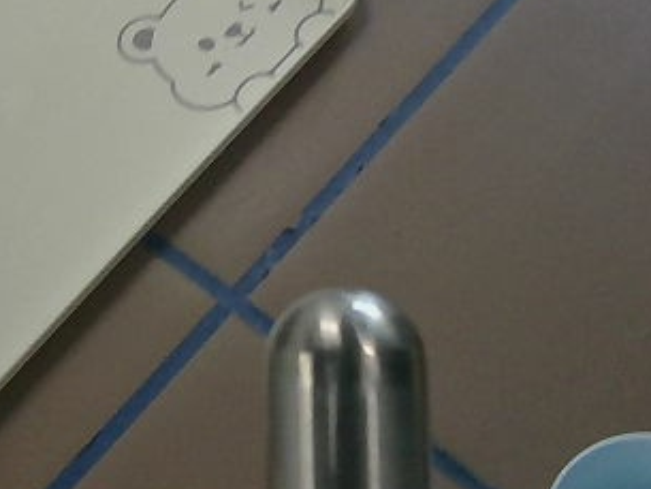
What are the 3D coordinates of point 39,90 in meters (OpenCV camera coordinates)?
(-0.163, -0.088, 0.557)

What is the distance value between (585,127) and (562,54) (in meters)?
0.047

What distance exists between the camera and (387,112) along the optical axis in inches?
20.81

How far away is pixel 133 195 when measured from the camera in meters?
0.519

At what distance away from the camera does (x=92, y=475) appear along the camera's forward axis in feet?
1.500

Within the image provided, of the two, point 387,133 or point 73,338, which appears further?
point 387,133

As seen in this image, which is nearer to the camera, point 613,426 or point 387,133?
point 613,426

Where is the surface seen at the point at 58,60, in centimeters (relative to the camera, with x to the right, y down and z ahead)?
(-15.5, -10.6, 56.5)

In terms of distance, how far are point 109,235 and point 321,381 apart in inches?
15.12

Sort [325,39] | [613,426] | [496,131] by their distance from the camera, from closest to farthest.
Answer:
[613,426]
[496,131]
[325,39]

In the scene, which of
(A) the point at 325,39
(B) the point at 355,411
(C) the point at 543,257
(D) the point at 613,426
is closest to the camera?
(B) the point at 355,411

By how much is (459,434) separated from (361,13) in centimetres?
24.5

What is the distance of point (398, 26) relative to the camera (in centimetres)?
55.3

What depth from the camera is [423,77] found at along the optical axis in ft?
1.759

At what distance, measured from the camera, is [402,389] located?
144mm

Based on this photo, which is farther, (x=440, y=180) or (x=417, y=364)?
(x=440, y=180)

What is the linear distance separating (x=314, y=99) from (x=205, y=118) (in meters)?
0.060

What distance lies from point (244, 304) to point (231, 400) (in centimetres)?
4.8

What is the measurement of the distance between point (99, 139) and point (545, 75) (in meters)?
0.243

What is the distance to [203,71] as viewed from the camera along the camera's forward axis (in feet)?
1.807

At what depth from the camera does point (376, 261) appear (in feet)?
1.608

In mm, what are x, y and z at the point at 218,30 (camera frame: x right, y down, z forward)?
(-61, -123, 563)

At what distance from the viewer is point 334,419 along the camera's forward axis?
140mm
